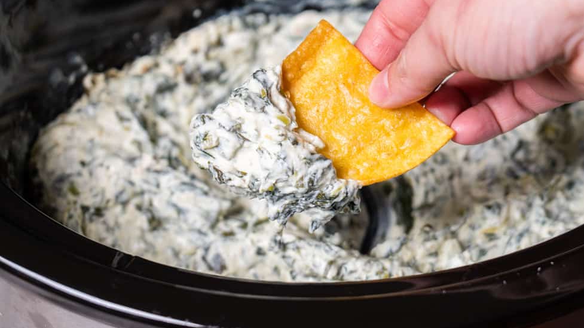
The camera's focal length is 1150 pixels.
Guess how far the tortilla chip at [352, 112] is from the lens. Give it in m. Digits only. Answer: 0.428
